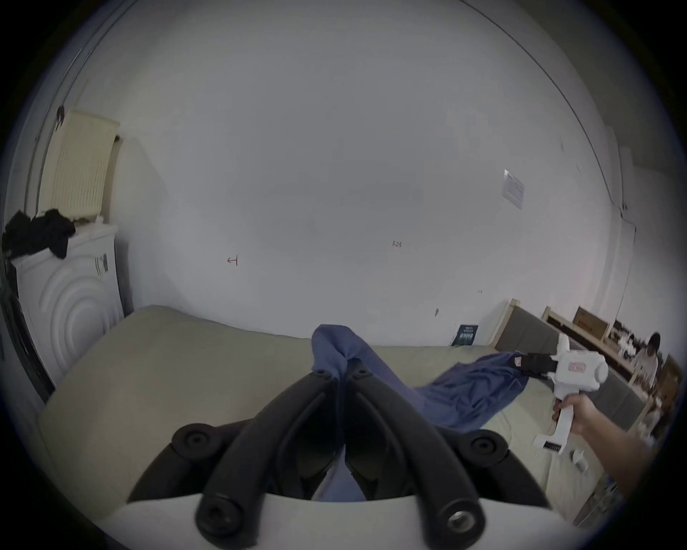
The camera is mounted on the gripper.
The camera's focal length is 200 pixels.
<question>In this picture, how far from the camera is the spot at (411, 383)? Answer in millimeters.</question>
<answer>660 mm.</answer>
<question>farther from camera: the spot at (429, 192) or the spot at (457, 350)?</question>
<answer>The spot at (457, 350).</answer>
<question>From the spot at (439, 315), how far is the spot at (477, 345)? Answer in millimeters.</question>
<answer>456 mm.</answer>
<question>Is the spot at (477, 345) nearer than 2000 mm to the camera or not? Answer yes or no.</question>
<answer>Yes.</answer>
<question>The spot at (429, 192) to the spot at (266, 345), how far? Answer in millimeters.</question>
<answer>904 mm.</answer>
<question>Could you tell me how far apart the spot at (457, 350) and the spot at (343, 419) really are? Answer in millimeters.</question>
<answer>1146 mm.</answer>
<question>What's the camera's distance to the spot at (343, 419)? Answer in millimeters.</question>
<answer>89 mm.</answer>
<question>Could you estimate how far the spot at (439, 315) is from the camera? Answer in millimeters.</question>
<answer>960 mm.</answer>
